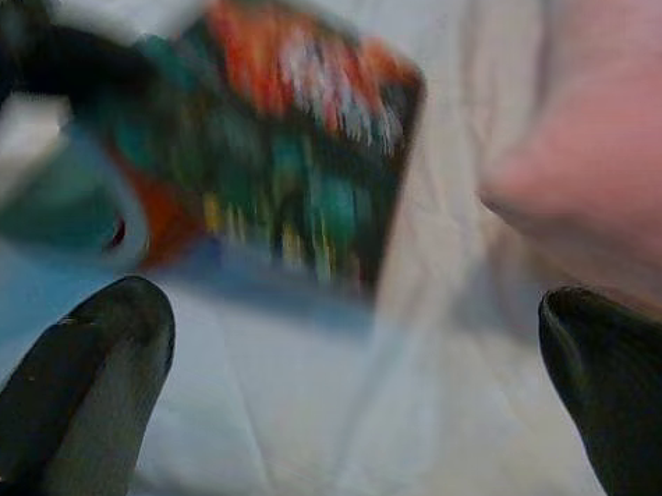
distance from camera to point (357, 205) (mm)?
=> 297 mm
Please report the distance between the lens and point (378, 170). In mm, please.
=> 319 mm
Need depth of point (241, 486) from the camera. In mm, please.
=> 244 mm
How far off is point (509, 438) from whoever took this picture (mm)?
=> 244 mm
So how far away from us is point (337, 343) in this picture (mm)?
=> 266 mm
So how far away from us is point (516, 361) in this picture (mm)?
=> 263 mm
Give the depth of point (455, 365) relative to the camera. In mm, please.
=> 262 mm
